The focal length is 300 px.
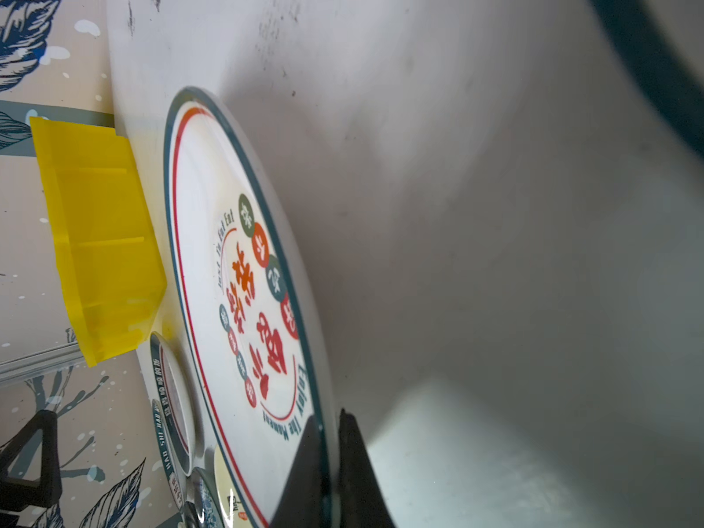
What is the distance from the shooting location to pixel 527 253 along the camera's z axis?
0.072 metres

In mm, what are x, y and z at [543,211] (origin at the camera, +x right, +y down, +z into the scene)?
(42, -11, 68)

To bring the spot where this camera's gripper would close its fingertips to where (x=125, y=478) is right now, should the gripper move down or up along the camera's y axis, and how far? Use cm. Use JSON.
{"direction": "down", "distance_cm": 42.9}

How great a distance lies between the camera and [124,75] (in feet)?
1.156

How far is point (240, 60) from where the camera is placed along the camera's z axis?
0.151m

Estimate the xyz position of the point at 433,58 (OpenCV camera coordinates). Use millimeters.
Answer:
(21, -51, 79)

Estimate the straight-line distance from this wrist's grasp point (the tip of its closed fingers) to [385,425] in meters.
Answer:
0.033

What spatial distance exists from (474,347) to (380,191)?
0.053m

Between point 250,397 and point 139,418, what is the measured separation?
2.685 feet

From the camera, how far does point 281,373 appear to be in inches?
5.42

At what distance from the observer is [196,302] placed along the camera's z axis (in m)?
0.211

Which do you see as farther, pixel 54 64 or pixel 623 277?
pixel 54 64

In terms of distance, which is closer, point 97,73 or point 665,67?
point 665,67

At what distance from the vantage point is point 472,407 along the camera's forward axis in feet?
0.296

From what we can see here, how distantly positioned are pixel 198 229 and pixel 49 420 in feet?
0.863

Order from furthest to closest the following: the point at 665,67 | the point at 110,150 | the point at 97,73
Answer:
the point at 97,73, the point at 110,150, the point at 665,67

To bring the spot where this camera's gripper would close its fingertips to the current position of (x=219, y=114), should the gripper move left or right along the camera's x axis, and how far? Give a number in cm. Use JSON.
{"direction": "left", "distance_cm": 3.6}

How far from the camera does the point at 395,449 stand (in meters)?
0.117

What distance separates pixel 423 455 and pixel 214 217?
146mm

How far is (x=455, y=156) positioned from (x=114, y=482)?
96.7 cm

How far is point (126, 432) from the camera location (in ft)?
2.370

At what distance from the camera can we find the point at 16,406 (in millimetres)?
655

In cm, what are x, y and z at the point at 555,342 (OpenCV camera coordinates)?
(4.7, 1.7, 7.2)

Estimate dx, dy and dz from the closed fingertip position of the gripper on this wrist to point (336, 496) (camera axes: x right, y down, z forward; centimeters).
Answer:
(0.4, 0.4, -2.2)

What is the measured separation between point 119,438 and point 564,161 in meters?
0.999

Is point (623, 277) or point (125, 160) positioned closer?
point (623, 277)

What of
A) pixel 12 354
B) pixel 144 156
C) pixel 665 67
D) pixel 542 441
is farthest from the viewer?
pixel 12 354
